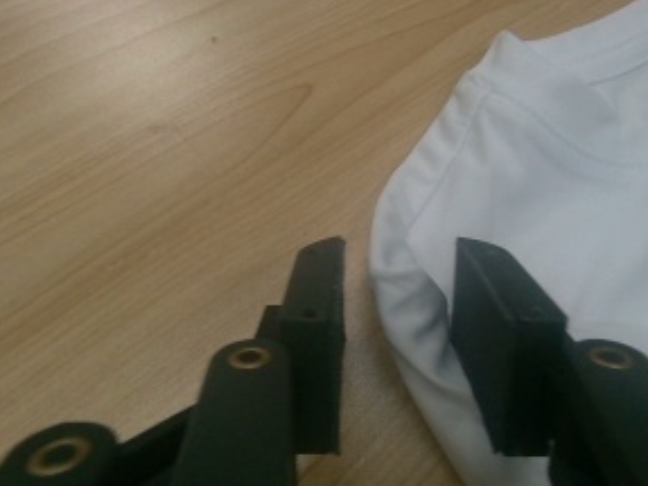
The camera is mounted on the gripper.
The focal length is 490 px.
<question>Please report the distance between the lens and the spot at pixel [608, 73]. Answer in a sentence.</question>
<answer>The spot at pixel [608, 73] appears at a camera distance of 14.5 centimetres.</answer>
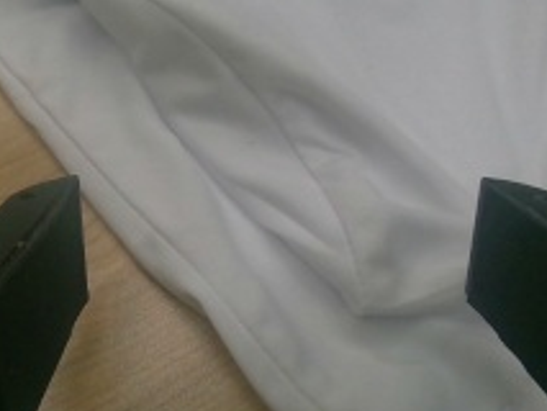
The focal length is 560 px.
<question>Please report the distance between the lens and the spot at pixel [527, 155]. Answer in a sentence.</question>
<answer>The spot at pixel [527, 155] appears at a camera distance of 13.8 centimetres.</answer>
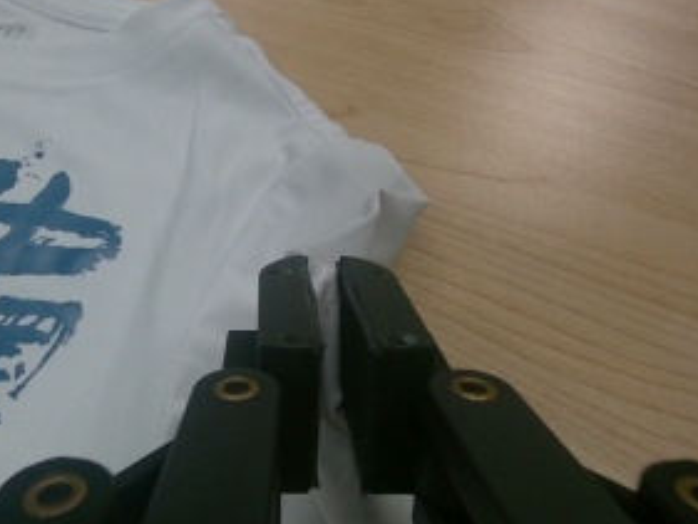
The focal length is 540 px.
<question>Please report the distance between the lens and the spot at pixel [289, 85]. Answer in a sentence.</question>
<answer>The spot at pixel [289, 85] appears at a camera distance of 18.4 centimetres.</answer>
